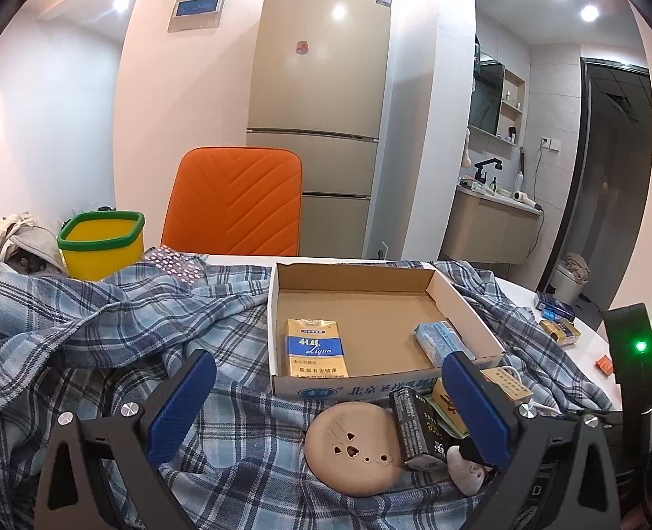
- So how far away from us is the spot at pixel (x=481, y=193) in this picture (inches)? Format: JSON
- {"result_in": 48.3}
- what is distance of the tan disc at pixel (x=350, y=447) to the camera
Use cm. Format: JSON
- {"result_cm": 16.4}
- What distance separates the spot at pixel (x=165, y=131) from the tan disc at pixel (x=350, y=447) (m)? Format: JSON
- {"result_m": 1.661}
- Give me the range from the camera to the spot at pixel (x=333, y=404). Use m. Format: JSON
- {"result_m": 0.201}
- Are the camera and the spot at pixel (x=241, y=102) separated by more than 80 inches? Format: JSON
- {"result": false}
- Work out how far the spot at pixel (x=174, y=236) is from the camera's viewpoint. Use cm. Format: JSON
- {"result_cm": 63.0}
